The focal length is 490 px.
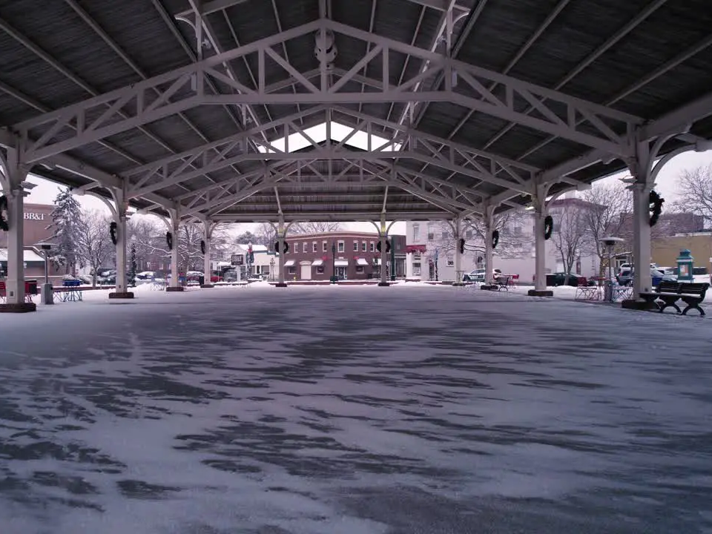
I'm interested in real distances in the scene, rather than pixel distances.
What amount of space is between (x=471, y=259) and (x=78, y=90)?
1935 inches

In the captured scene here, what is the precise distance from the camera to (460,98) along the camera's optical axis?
43.7 feet

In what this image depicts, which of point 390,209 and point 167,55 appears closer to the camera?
point 167,55

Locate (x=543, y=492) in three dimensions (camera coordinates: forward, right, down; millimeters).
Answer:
(2762, 1019, 1234)

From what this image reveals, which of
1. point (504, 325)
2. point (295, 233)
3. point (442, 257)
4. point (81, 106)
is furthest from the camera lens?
point (295, 233)

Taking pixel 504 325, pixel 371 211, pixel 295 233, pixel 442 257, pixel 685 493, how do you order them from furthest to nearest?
pixel 295 233 → pixel 442 257 → pixel 371 211 → pixel 504 325 → pixel 685 493

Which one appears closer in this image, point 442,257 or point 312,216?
point 312,216

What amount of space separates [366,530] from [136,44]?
42.0ft

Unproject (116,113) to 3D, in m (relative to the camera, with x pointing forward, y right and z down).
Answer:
(14.66, -7.29, -4.68)

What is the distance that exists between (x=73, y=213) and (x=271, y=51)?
36.4m

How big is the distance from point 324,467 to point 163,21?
1165 centimetres

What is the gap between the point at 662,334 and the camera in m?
9.40

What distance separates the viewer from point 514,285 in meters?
38.8

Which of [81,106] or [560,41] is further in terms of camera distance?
[81,106]

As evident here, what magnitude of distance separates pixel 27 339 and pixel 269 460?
7.72 meters

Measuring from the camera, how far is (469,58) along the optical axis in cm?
1336

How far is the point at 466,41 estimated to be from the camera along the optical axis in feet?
41.3

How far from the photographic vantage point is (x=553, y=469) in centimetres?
308

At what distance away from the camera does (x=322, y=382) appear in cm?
537

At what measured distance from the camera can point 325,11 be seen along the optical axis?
1374 centimetres

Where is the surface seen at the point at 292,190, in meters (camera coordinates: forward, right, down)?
(32.01, -4.16, -4.95)

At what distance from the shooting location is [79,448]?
10.9ft

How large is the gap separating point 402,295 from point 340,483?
21.1 meters
